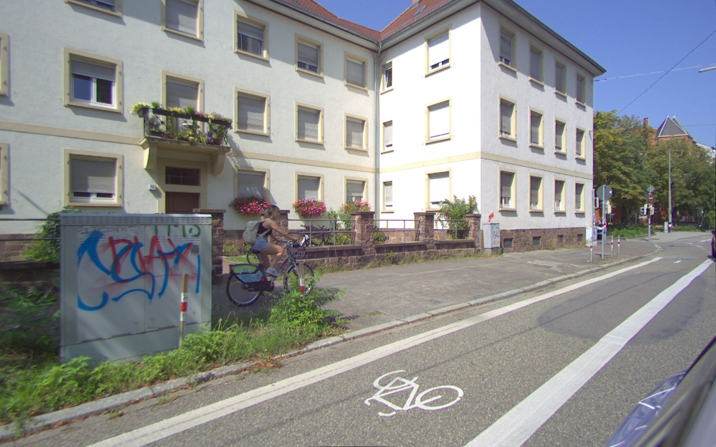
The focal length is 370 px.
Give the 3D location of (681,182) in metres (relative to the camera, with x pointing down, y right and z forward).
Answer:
(-4.65, 43.38, 49.00)

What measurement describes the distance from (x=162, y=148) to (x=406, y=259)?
9.16m

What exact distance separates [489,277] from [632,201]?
150 ft

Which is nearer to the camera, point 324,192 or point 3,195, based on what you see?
point 3,195

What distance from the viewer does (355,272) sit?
398 inches

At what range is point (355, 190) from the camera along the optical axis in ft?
61.1

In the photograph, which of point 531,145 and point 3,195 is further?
point 531,145

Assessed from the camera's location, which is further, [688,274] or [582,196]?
[582,196]

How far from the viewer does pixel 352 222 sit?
1103 centimetres

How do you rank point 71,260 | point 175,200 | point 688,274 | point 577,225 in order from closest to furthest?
point 71,260, point 688,274, point 175,200, point 577,225

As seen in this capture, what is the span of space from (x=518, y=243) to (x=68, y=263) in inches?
648

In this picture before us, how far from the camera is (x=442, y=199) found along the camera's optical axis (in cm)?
1639

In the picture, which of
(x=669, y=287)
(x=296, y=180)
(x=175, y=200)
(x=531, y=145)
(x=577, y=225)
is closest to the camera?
(x=669, y=287)

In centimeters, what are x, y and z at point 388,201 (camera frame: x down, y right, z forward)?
(-87, 182, 1916)

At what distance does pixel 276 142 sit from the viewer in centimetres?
1569

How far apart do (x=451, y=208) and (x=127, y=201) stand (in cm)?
1218

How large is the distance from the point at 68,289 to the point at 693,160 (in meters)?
77.3

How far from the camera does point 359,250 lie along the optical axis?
1077 cm

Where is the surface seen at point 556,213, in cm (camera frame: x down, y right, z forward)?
(-28, 1043, 1899)

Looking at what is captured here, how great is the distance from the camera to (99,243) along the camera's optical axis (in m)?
3.72

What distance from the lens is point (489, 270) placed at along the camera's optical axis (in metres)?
10.7

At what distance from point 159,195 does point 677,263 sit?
18.5m

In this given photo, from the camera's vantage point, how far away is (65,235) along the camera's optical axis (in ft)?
11.5
